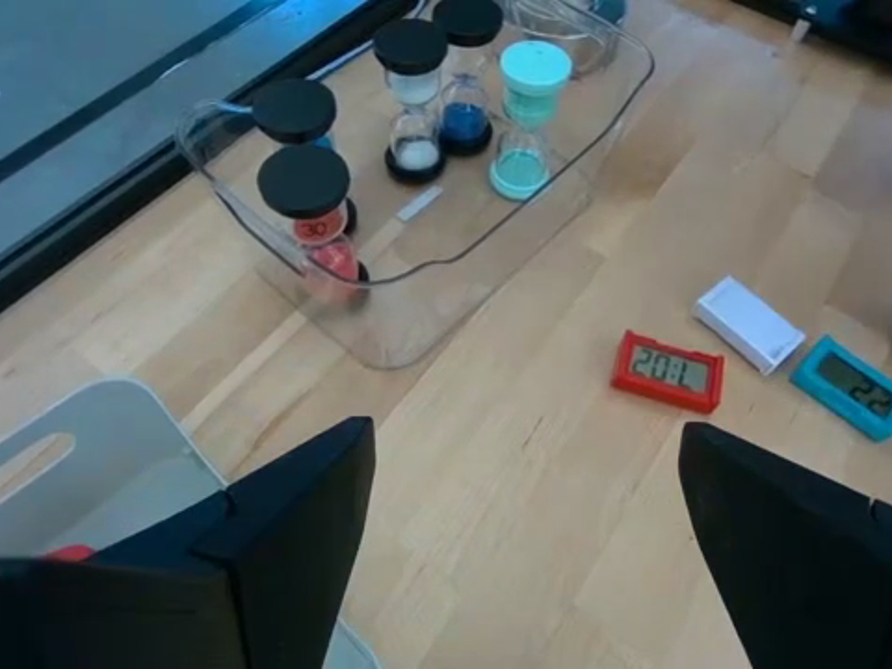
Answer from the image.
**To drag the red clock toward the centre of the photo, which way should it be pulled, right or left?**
Left.

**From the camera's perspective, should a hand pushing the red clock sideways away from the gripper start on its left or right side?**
Left.

